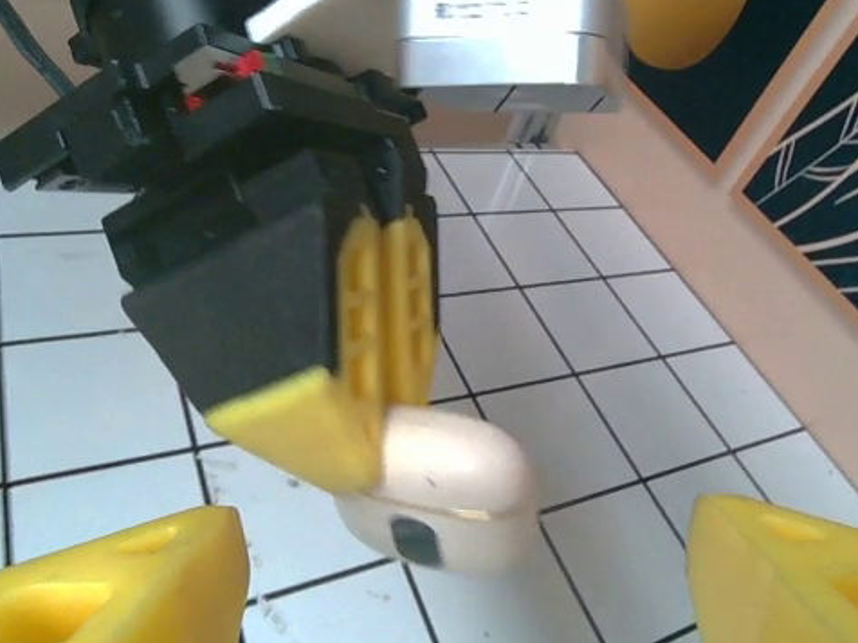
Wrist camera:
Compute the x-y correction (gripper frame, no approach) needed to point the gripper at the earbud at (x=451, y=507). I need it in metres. left by 0.002m; down by 0.047m
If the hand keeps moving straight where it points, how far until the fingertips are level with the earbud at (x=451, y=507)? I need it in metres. 0.054m
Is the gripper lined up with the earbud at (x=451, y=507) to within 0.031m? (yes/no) no
